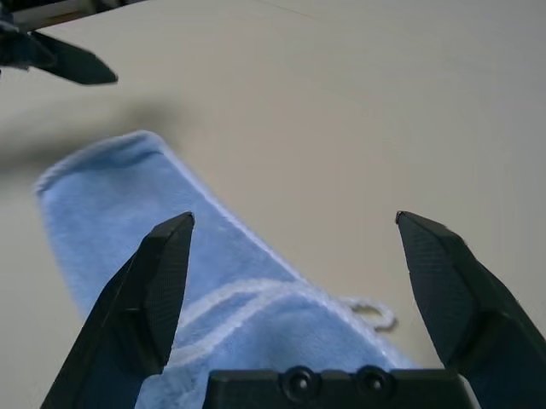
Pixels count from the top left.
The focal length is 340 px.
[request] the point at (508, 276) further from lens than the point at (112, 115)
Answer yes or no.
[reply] no
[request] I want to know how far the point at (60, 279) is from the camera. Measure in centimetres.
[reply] 23.7
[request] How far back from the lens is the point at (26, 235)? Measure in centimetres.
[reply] 26.0
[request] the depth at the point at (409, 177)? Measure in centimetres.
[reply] 26.7
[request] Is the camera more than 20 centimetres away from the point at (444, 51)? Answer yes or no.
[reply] yes
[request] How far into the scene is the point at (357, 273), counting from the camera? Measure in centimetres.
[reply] 22.5
